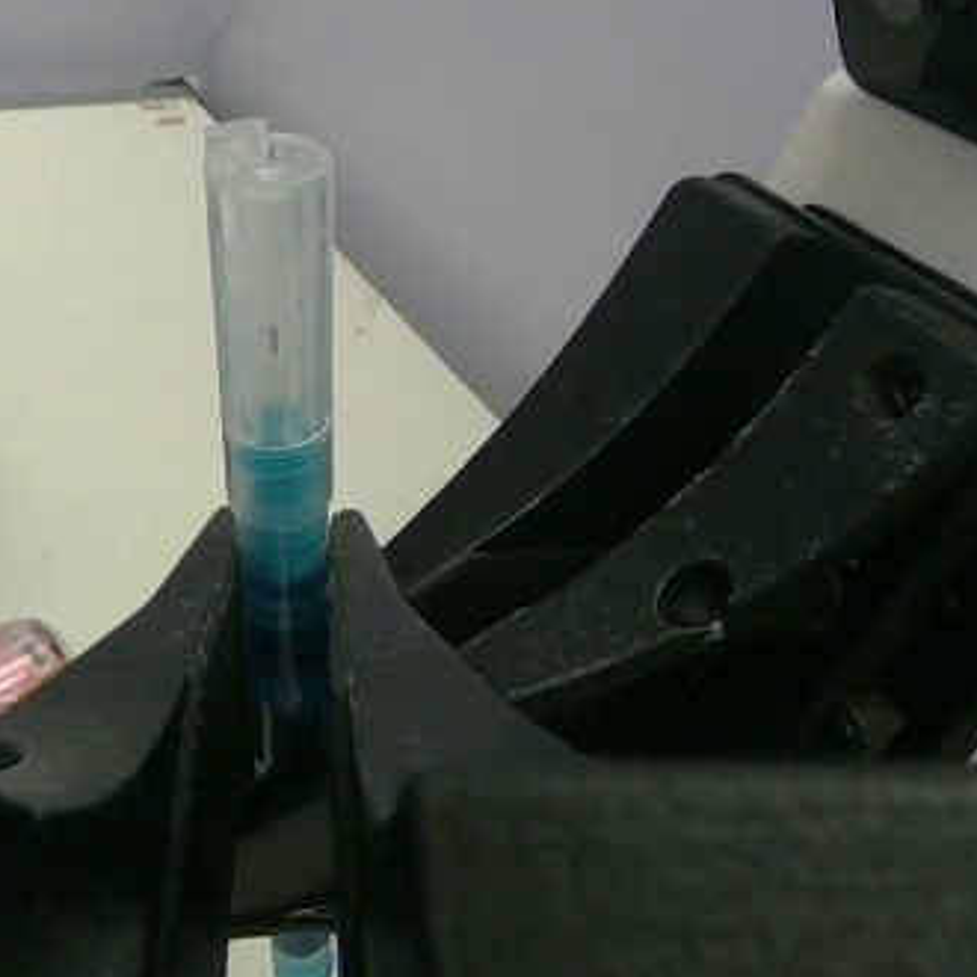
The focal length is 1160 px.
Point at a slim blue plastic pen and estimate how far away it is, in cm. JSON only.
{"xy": [270, 179], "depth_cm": 9.7}
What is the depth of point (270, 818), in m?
0.138
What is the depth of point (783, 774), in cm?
3.5
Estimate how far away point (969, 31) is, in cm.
14.0
